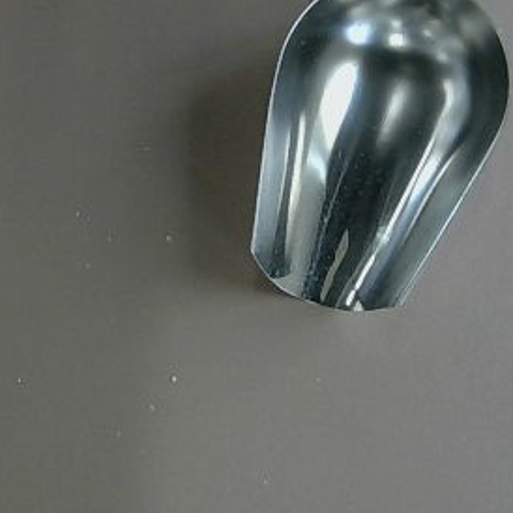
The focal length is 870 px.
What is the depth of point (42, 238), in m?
0.394
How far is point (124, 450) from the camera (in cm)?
38.8
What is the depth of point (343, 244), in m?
0.375
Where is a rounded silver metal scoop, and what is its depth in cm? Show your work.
Location: (388, 109)
Endpoints: (304, 12), (503, 49)
Apparent size = √((503 - 304)² + (49 - 12)²) = 202 px
Actual size ≈ 8.2 cm
Depth = focal length · actual size / apparent size = 870 · 8.2 / 202 = 35.3 cm
